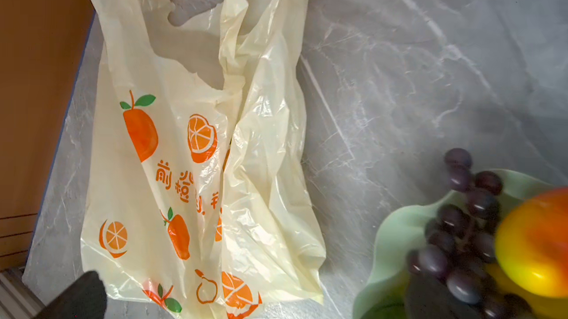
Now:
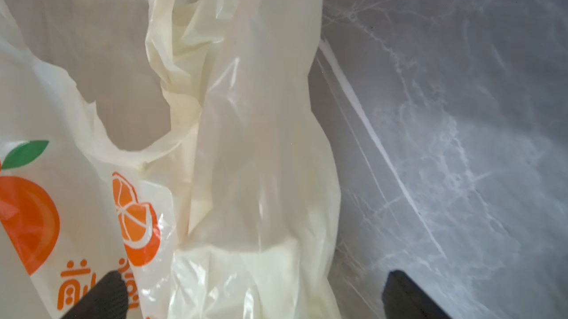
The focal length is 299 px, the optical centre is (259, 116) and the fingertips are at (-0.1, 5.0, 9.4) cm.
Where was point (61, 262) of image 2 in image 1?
[157, 159]
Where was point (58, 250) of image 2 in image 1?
[157, 152]
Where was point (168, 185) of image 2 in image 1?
[226, 115]
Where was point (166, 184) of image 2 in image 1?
[225, 114]
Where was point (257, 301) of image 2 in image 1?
[266, 168]
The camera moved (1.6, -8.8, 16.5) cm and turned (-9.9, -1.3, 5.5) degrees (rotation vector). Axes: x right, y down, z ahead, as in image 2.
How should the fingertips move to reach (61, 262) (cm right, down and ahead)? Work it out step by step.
Same point in image 1: (157, 159)
Lens distortion: small
Without the rotation = (157, 159) rotated by (9.9, 1.3, -5.5) degrees = (168, 116)
Parallax in y = 116 - 262 = -146 px
Pixels from centre = 116 - 116 = 0 px
Depth = (focal length * move down - pixels from centre * move ahead) / parallax = (299 * (-8.8) - 0 * 16.5) / (-146) = (-2631.2 - 0) / (-146) = -2631.2 / (-146) = 18.0 cm
Right of the camera ≈ -11.9 cm
Down from the camera ≈ 8.2 cm
From the fingertips = (right, down, depth) - fingertips = (-11.9, 8.2, 18.0) - (-0.1, 5.0, 9.4) = (-11.8, 3.2, 8.6) cm
If I closed now, would that point be between the fingertips? no
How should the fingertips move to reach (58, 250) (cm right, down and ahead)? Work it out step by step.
Same point in image 1: (157, 152)
Lens distortion: small
Without the rotation = (157, 152) rotated by (9.9, 1.3, -5.5) degrees = (167, 109)
Parallax in y = 109 - 250 = -141 px
Pixels from centre = 109 - 116 = -7 px
Depth = (focal length * move down - pixels from centre * move ahead) / parallax = (299 * (-8.8) - (-7) * 16.5) / (-141) = (-2631.2 - (-115.5)) / (-141) = -2515.7 / (-141) = 17.8 cm
Right of the camera ≈ -12.0 cm
Down from the camera ≈ 7.5 cm
From the fingertips = (right, down, depth) - fingertips = (-12.0, 7.5, 17.8) - (-0.1, 5.0, 9.4) = (-11.9, 2.5, 8.4) cm
If I closed now, would that point be between the fingertips? no
